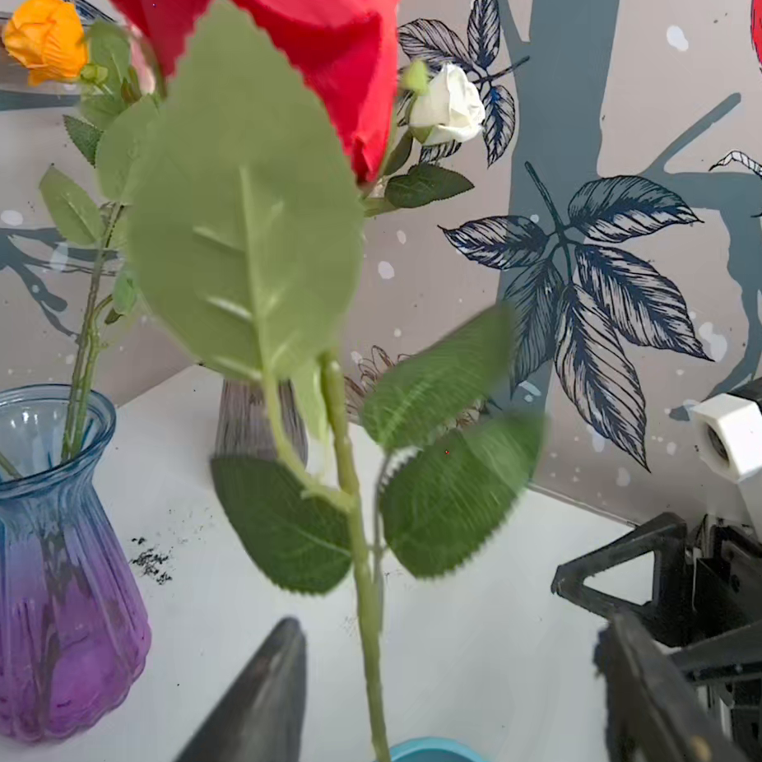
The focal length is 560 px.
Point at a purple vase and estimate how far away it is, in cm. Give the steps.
Position in the image: (58, 606)
Opposite edges: (0, 392), (95, 722)
Size in the image = √((95 - 0)² + (722 - 392)²) = 343 px
Real size ≈ 23.2 cm
Depth = focal length × real size / size in the image = 560 × 23.2 / 343 = 37.9 cm
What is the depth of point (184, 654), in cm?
45.9
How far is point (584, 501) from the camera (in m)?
0.747
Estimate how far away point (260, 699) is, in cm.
7.2
